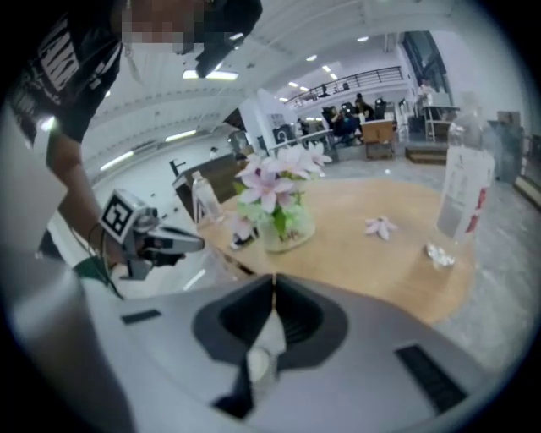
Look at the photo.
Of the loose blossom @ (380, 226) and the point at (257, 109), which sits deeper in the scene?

The point at (257, 109)

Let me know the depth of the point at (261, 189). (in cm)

Approximately 18.1 cm

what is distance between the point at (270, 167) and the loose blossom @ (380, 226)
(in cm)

Approximately 24.4 cm

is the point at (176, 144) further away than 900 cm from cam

No

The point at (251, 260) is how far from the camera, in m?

Approximately 0.272 m

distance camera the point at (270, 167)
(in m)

Approximately 0.177 m

